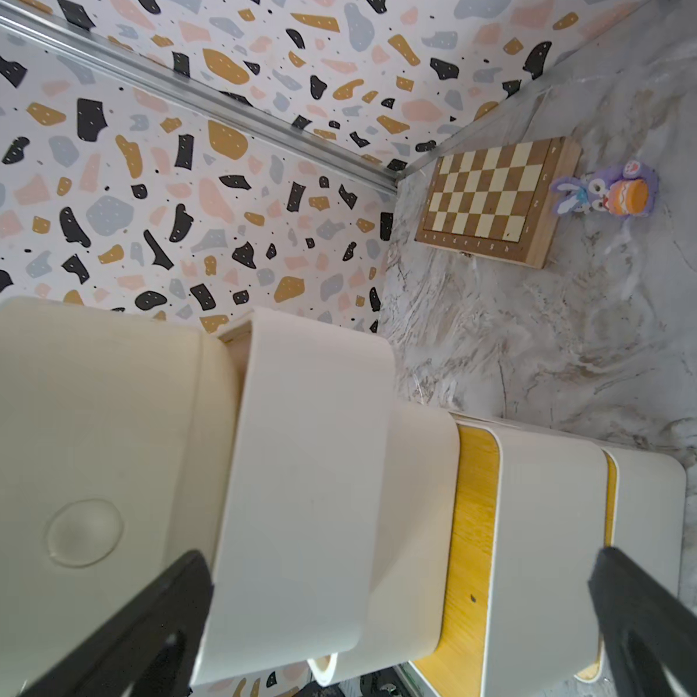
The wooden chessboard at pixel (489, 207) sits 43.7 cm from the gripper's fingertips.
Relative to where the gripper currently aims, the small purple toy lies 17.3 cm to the right and 5.2 cm up.
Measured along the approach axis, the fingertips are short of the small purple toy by 27.8 cm.
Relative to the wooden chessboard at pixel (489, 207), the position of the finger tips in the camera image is lower.
